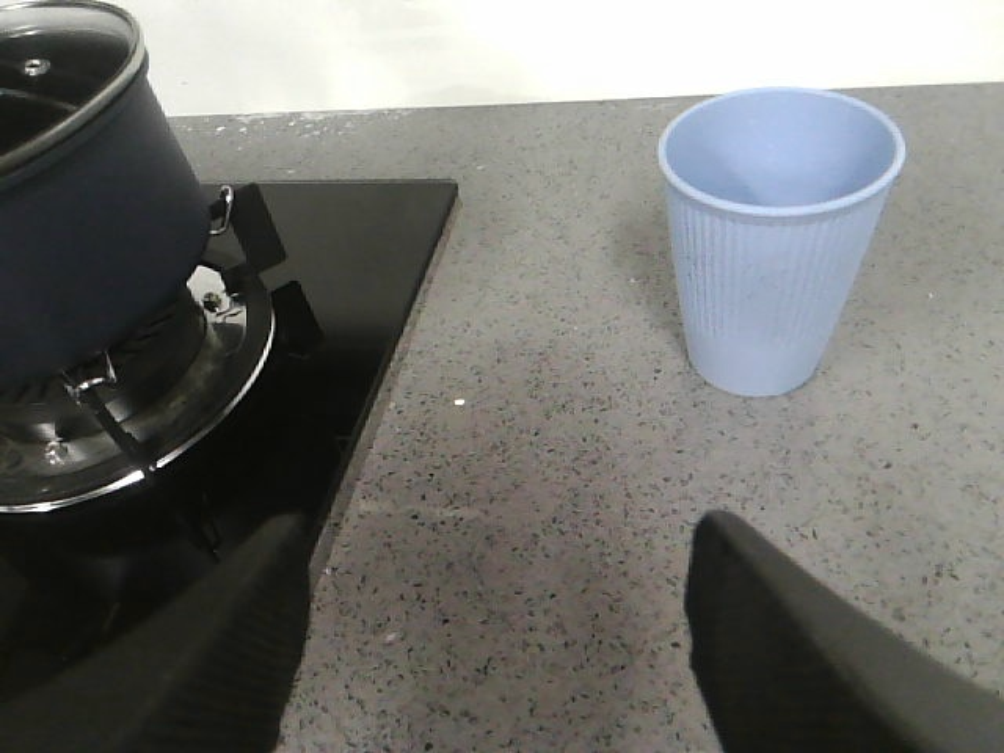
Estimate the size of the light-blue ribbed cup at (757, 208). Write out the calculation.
Actual size ≈ 11.6 cm
Opposite edges: (693, 363), (807, 89)
Size in the image = sqrt((807 - 693)^2 + (363 - 89)^2) = 297 px
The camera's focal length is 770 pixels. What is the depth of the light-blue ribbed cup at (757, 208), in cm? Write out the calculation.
Depth = focal length * actual size / size in the image = 770 * 11.6 / 297 = 30.1 cm
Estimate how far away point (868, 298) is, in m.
0.361
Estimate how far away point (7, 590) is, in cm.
31.2
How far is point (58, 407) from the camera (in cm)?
33.6
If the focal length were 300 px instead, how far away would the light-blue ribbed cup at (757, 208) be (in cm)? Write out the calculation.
Depth = focal length * actual size / size in the image = 300 * 11.6 / 297 = 11.7 cm
